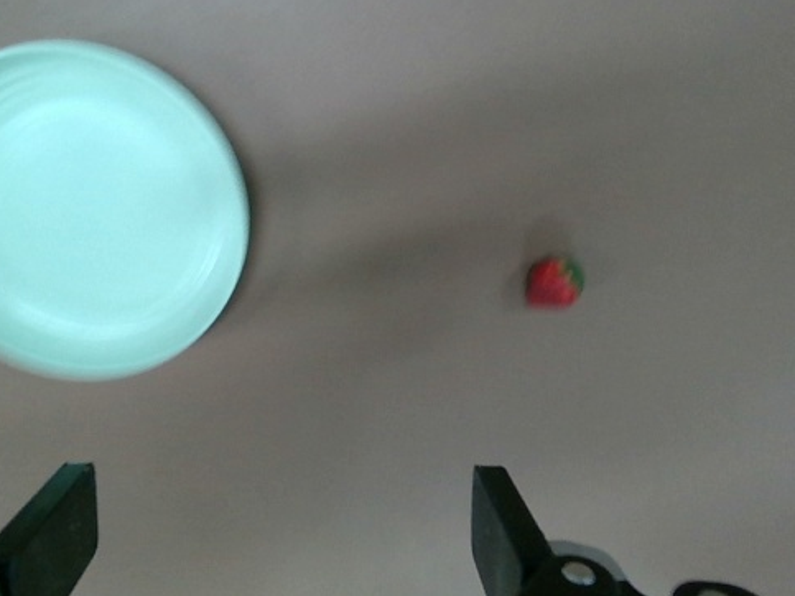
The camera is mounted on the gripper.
What's the horizontal offset of the plate at (190, 165) from the tool tip in this view in cm?
left 7.0
How far in the gripper's pointing direction does the plate at (190, 165) lie beyond the fingertips in cm?
21.7
